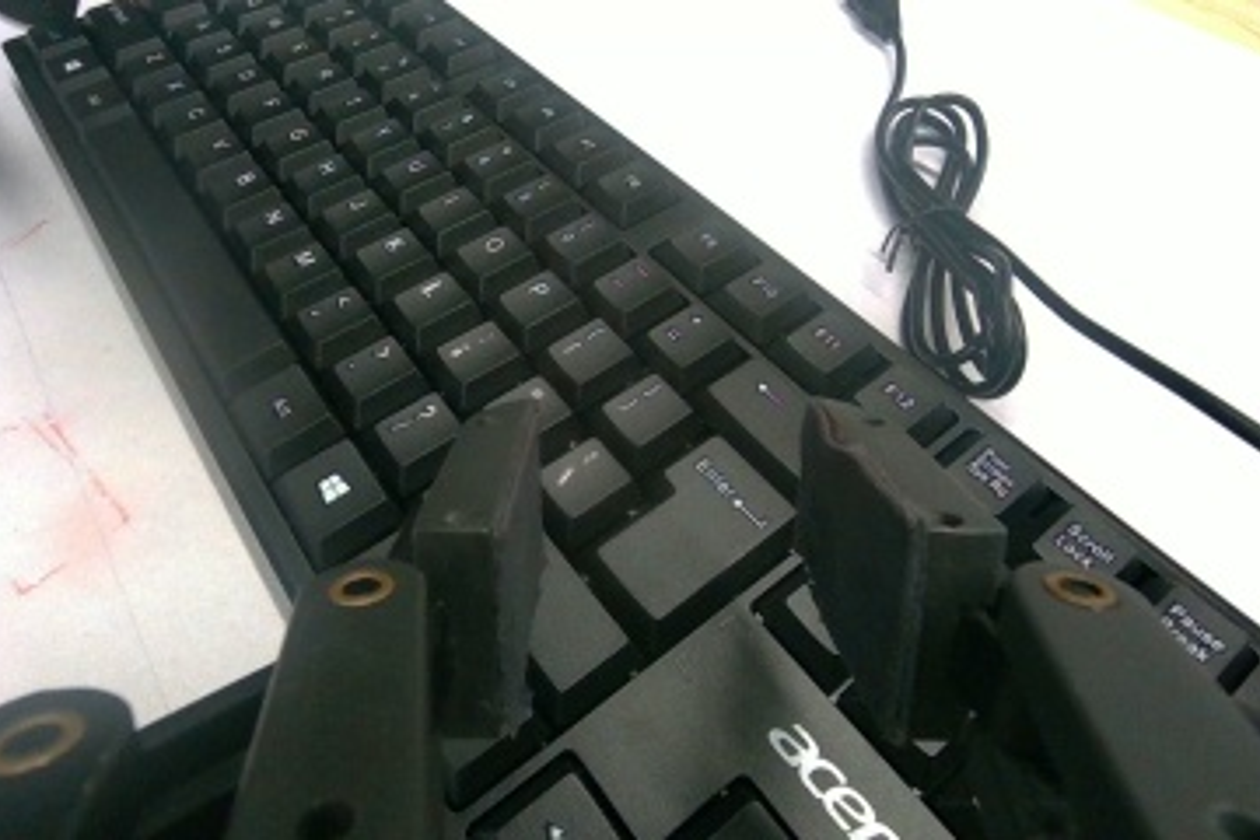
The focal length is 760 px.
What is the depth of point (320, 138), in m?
0.20
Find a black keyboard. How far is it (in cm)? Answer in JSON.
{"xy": [407, 250], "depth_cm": 17.7}
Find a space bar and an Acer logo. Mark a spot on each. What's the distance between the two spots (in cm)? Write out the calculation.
Space bar: pixel (232, 334), depth: about 16.6 cm
Acer logo: pixel (824, 778), depth: about 11.5 cm
Offset across the image: about 13.6 cm
Depth offset = 16.6 - 11.5 = 5.1 cm
Total distance = sqrt(offset across the image^2 + depth offset^2) = sqrt(13.6^2 + 5.1^2) = 14.5 cm
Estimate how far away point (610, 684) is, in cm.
12.4
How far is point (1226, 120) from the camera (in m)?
0.25
